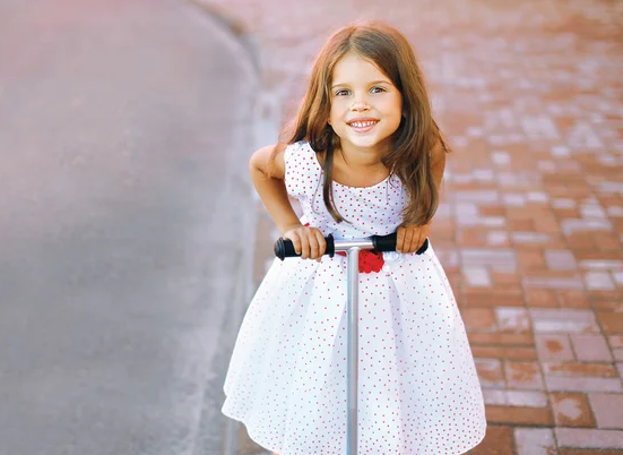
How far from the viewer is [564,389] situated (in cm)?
295

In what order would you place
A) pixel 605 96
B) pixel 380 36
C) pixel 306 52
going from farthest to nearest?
1. pixel 306 52
2. pixel 605 96
3. pixel 380 36

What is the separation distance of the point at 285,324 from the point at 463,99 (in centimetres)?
393

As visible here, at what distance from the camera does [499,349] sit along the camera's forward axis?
3180 mm

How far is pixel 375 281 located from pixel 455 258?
1812mm

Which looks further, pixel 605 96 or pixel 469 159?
pixel 605 96

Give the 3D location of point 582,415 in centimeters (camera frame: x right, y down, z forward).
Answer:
(94, 65, 282)

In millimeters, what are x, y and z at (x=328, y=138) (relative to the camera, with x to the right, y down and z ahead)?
(43, -223, 2045)

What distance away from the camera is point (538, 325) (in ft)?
10.9

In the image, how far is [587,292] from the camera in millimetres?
3522

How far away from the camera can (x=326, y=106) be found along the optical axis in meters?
1.95

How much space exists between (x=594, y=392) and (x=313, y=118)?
164cm

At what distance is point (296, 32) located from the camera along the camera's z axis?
747 centimetres

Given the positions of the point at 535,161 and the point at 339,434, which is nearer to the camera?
the point at 339,434

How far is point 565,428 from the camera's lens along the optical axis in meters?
2.77

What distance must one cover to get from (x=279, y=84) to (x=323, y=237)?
14.3 feet

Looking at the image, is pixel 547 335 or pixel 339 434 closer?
pixel 339 434

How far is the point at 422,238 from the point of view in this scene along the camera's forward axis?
202 centimetres

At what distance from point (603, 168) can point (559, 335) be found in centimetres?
173

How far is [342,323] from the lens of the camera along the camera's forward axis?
2108 millimetres

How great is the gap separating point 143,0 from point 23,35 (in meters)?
1.80

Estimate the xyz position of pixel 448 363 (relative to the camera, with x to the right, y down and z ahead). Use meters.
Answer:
(0.37, 0.37, 2.19)

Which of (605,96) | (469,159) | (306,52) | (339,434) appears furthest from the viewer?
(306,52)
